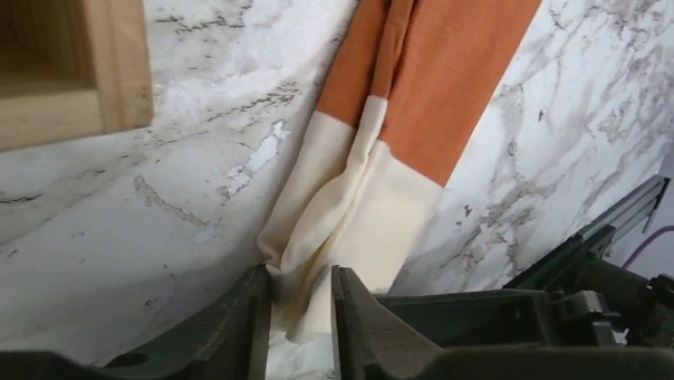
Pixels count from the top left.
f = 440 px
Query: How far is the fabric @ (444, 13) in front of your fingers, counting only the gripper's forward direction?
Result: 6.9 centimeters
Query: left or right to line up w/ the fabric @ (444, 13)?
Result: right
